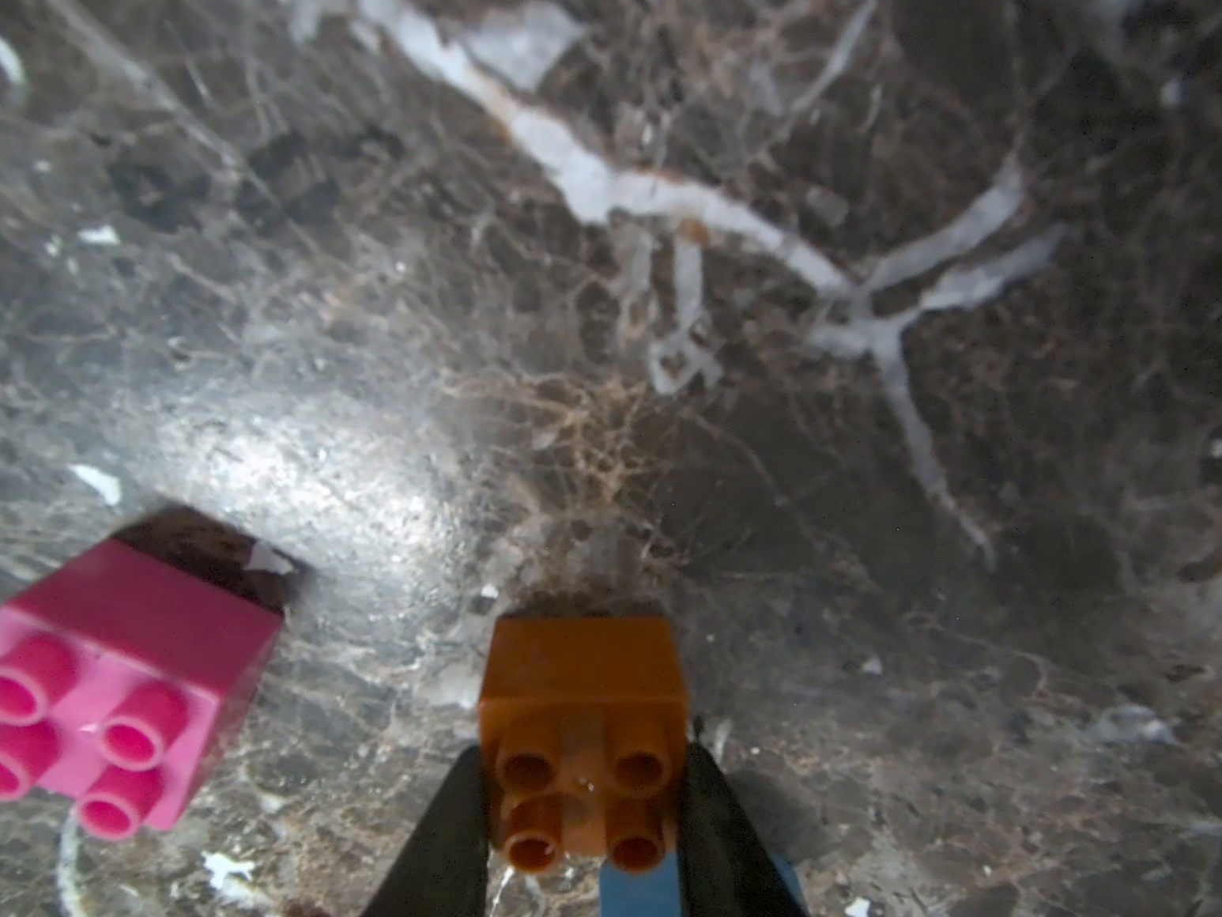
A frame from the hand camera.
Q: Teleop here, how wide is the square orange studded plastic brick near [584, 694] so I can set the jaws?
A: approximately 1.2 inches
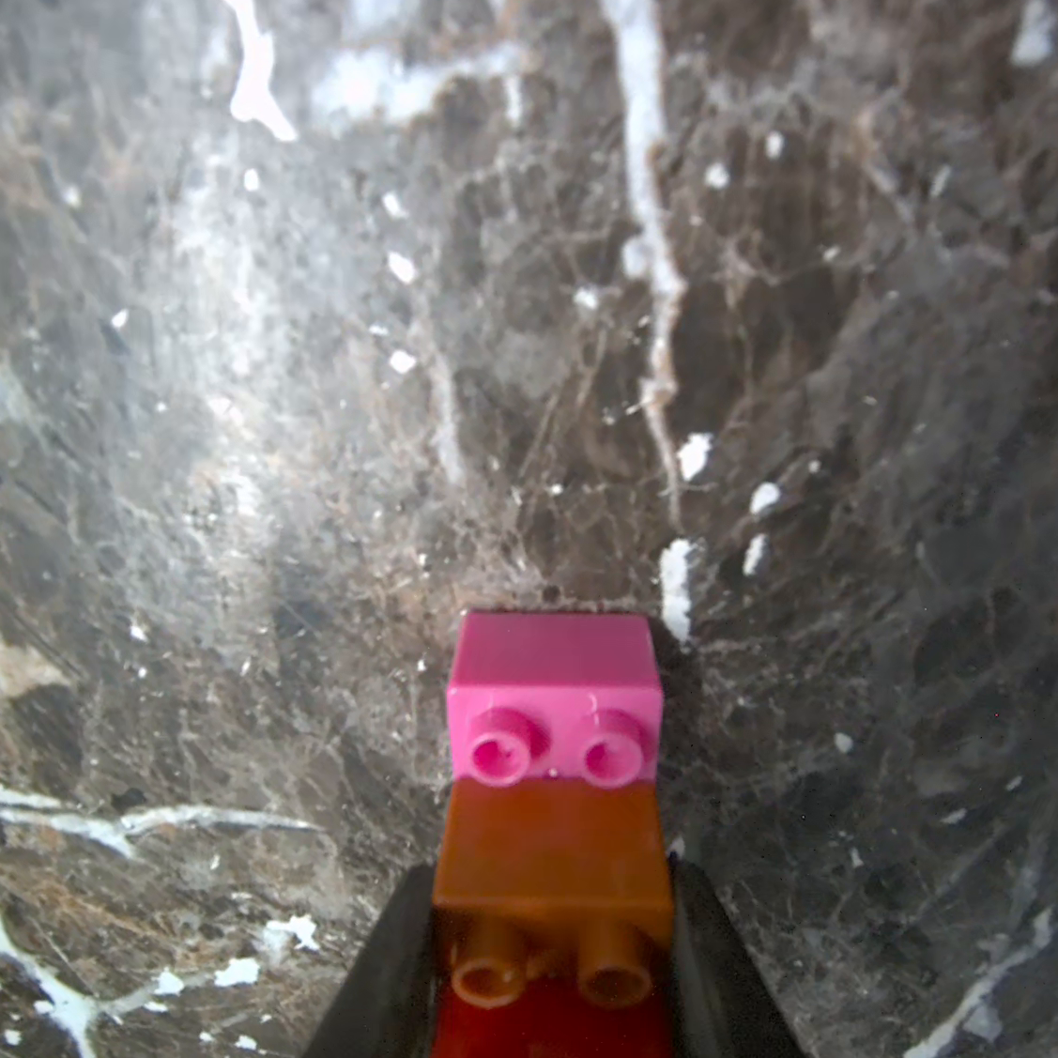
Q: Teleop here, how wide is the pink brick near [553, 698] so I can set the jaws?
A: approximately 1.3 inches
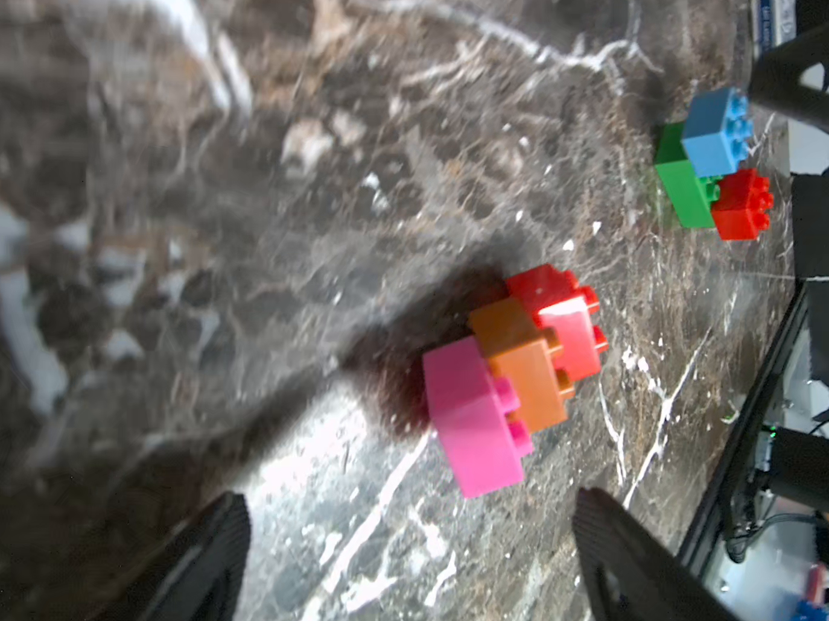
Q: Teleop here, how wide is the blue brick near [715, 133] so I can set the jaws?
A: approximately 1.5 inches
